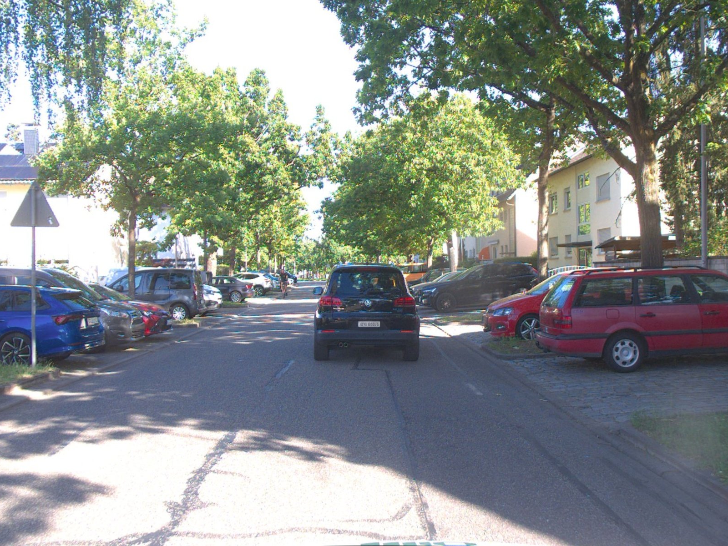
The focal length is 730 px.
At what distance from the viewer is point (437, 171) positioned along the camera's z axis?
40742 millimetres

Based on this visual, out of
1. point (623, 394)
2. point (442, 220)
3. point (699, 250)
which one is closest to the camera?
point (623, 394)

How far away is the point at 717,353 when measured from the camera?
10.9 meters

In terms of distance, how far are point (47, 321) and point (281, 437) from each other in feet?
24.5

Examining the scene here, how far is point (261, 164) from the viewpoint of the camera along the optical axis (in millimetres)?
41336

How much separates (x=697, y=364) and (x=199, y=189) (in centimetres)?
1673

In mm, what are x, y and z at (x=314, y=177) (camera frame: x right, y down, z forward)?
(-2927, -5367, 43378)

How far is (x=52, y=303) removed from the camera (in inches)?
522

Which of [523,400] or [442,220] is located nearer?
[523,400]

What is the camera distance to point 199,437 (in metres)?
7.39

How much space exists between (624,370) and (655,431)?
405cm

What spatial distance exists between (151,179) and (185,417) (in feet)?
48.9

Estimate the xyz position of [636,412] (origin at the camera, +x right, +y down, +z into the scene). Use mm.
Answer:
(2826, 1379, 7565)

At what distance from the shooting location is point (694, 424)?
7.05m

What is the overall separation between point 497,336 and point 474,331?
3278 millimetres

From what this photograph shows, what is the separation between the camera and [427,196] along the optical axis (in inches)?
1511

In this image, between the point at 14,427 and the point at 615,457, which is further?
the point at 14,427

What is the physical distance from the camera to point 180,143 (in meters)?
25.1

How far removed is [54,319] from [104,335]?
1.37 metres

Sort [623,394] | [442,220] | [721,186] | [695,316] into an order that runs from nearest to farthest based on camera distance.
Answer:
[623,394], [695,316], [721,186], [442,220]

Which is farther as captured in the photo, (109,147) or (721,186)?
(721,186)

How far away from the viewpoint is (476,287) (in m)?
27.1

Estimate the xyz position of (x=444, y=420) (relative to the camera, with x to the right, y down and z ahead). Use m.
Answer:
(0.88, 1.53, 7.96)
